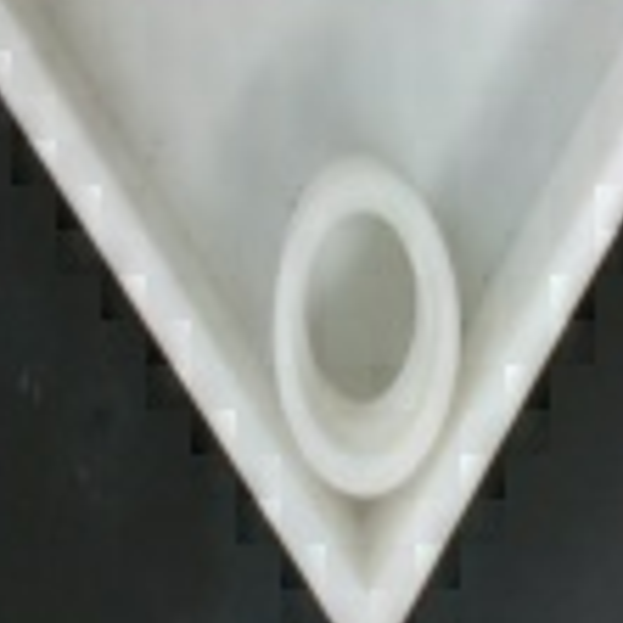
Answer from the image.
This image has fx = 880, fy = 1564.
Depth reading at the round corner socket? Answer: The camera's distance to the round corner socket comes out to 17.6 centimetres.
Need the closer of the spot at pixel [137, 395] and the spot at pixel [137, 260] to the camera. Answer: The nearer to the camera, of the spot at pixel [137, 395] and the spot at pixel [137, 260], is the spot at pixel [137, 260].
